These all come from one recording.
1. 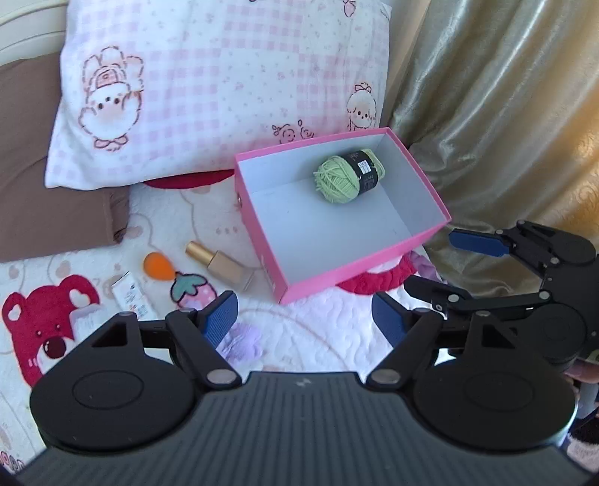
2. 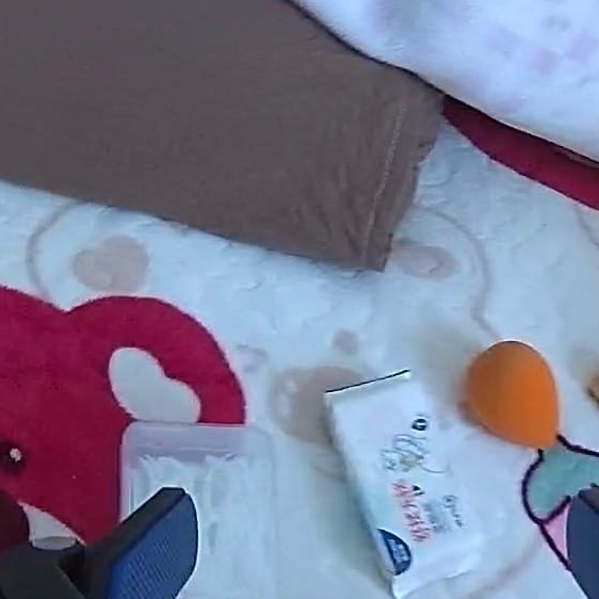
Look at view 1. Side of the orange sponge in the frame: left.
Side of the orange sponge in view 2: right.
